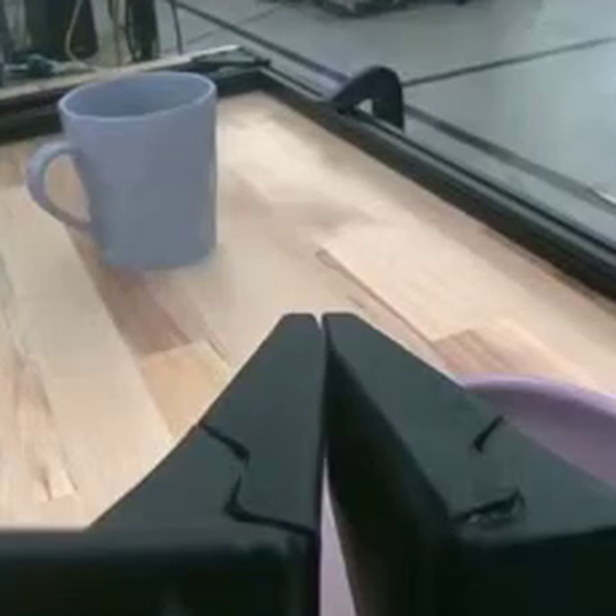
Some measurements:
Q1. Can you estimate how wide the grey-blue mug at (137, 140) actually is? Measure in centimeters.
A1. 10.4 cm

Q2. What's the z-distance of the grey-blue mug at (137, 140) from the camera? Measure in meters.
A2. 0.463 m

